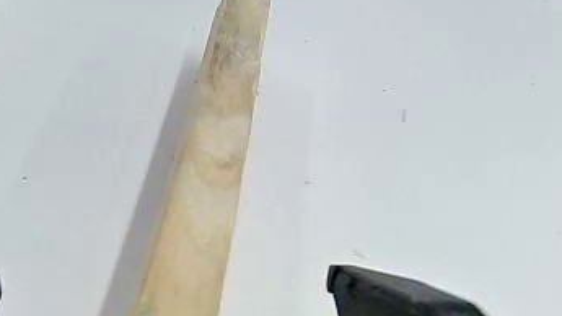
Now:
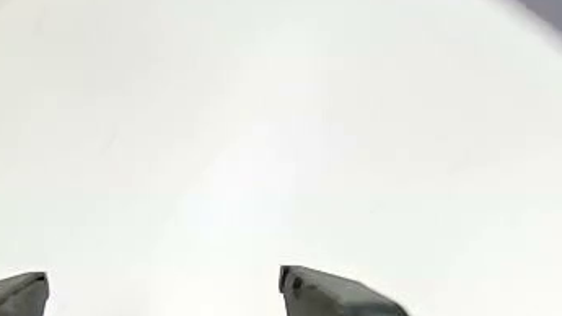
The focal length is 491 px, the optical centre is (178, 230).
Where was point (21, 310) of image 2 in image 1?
on the gripper
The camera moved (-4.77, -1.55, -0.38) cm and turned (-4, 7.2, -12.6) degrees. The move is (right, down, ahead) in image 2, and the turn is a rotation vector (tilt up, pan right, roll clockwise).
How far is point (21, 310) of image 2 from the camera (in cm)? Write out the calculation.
In image 1: it moves with the camera, so can't triangulate
Estimated depth ≈ 9.0 cm
